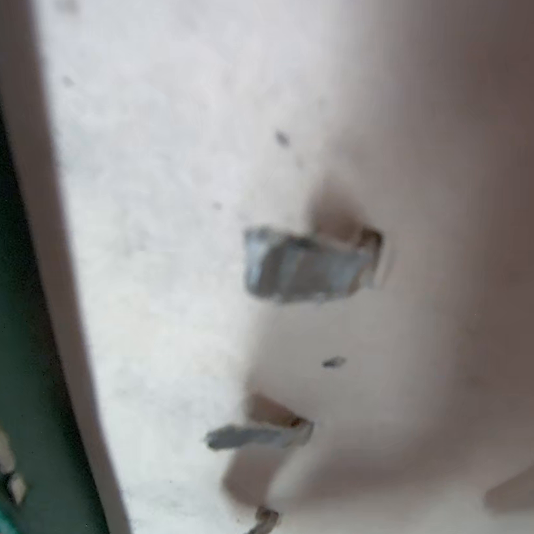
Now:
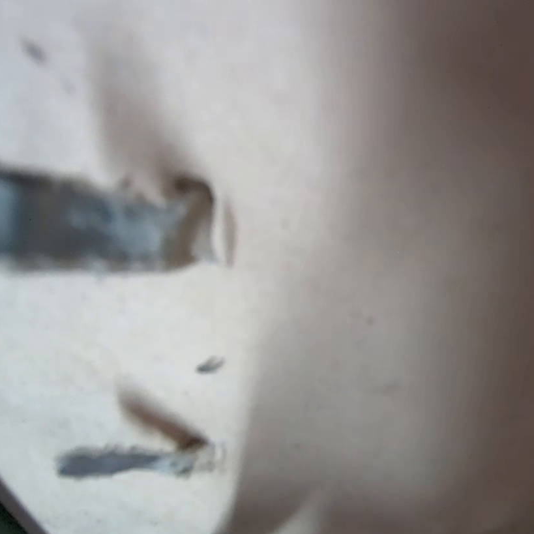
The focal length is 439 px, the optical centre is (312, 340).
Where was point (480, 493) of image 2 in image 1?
[520, 460]
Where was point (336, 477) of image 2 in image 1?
[410, 444]
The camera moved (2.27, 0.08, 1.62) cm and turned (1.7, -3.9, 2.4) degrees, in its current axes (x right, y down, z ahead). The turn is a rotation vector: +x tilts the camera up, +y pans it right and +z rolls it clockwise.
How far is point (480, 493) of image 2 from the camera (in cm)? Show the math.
Same point in image 1: (520, 460)
Lens distortion: small, but non-square pixels can throw off triangulation
Depth by eye ≈ 7.0 cm
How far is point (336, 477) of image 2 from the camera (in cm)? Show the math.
Same point in image 1: (410, 444)
Lens distortion: small, but non-square pixels can throw off triangulation
Depth by eye ≈ 7.0 cm
